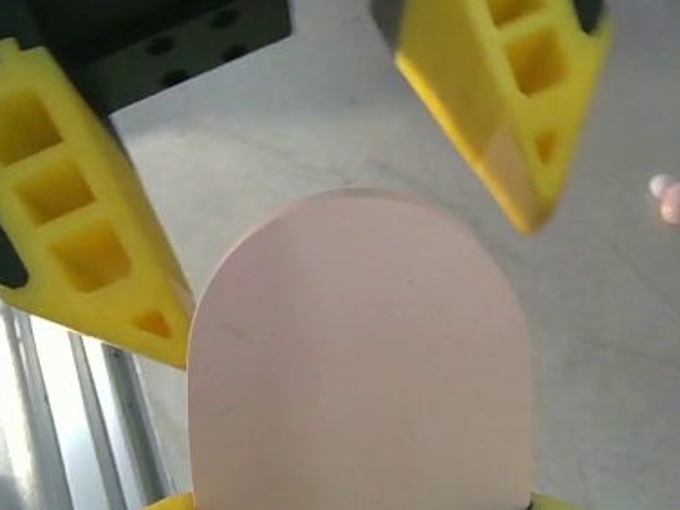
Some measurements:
Query: What distance separates the point at (302, 102) from the camera, in m? Answer in a sentence.
Result: That's 0.433 m.
Query: Can you tell how far the point at (252, 219) is from the camera, in m? Answer in a sentence.
Result: I'd estimate 0.411 m.
Query: I'm trying to figure out if the point at (574, 219) or the point at (156, 509) is closer to the camera. Which? Answer in a sentence.
Result: The nearer one is the point at (156, 509).
Query: Looking at this photo, what's the depth of the point at (610, 324), in m? Answer in a sentence.
Result: I'd say 0.332 m.
Query: Find the depth of the point at (29, 382). I need it in m. Tell me briefly.
Result: About 0.411 m.
Query: Camera-to-point at (49, 364) range, in m? Tell me briefly.
Result: Looks like 0.411 m.
Query: Give me the direct distance from the point at (29, 382) to the point at (252, 219). I need it in m. Tell me briefly.
Result: Estimated: 0.161 m.
